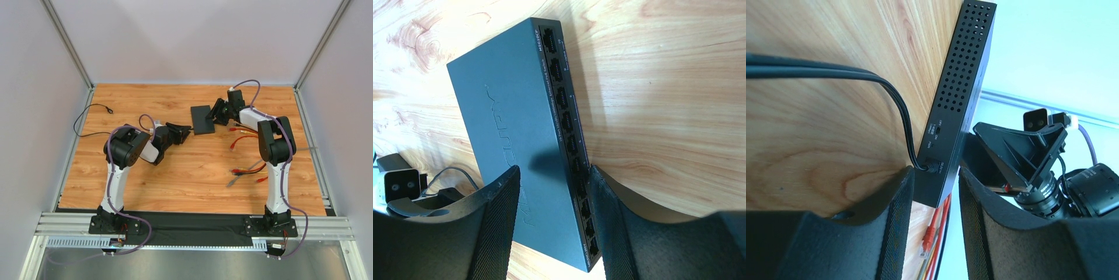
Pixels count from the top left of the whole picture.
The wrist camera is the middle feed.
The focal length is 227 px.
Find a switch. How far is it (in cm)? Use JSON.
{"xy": [512, 135], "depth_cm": 15.1}
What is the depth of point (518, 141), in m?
0.150
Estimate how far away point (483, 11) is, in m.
0.170
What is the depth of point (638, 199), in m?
0.087
